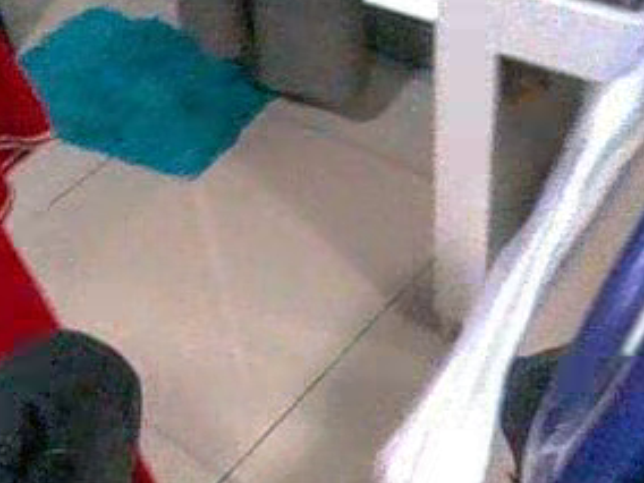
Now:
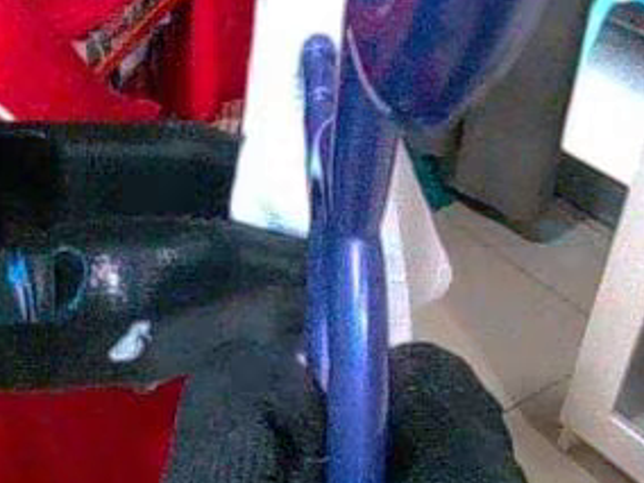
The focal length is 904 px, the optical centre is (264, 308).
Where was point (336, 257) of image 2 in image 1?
moved
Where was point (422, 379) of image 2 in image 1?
on the gripper
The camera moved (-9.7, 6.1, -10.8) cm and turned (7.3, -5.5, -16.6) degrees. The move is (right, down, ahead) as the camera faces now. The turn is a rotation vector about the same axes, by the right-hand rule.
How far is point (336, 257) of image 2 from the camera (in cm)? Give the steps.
In image 1: it moved, so can't triangulate
Depth ~ 7.4 cm
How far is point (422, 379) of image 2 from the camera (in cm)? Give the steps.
In image 1: it moves with the camera, so can't triangulate
Depth ~ 8.3 cm
